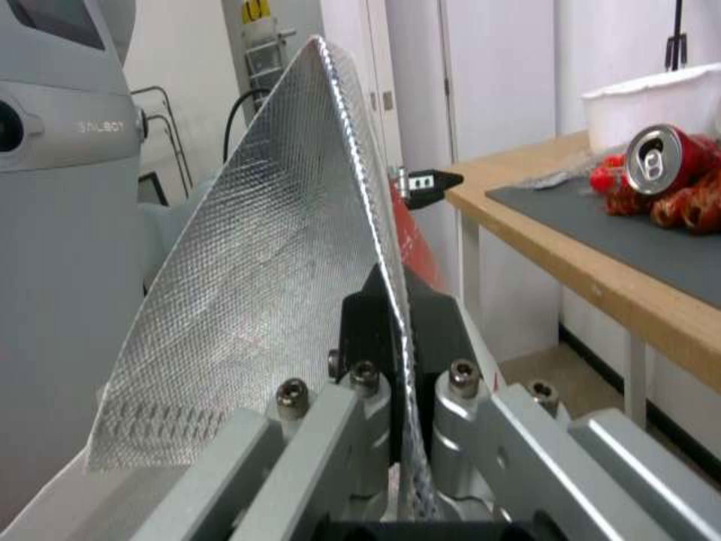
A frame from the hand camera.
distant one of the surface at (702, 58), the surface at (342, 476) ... The surface at (702, 58).
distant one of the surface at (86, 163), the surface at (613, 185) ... The surface at (613, 185).
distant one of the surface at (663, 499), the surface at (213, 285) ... The surface at (213, 285).
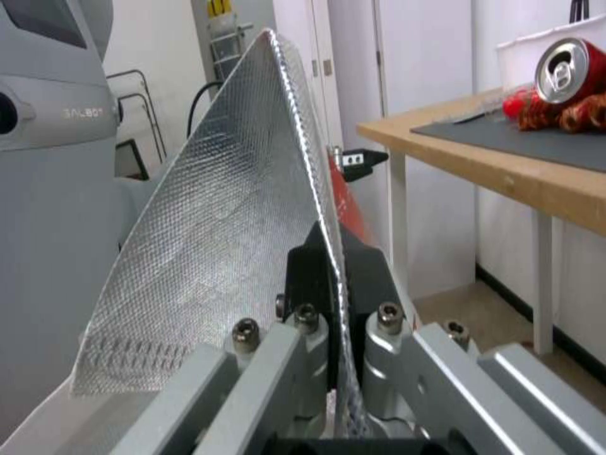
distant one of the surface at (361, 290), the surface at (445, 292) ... The surface at (445, 292).
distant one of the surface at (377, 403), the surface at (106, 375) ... The surface at (106, 375).
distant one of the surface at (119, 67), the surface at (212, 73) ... The surface at (212, 73).
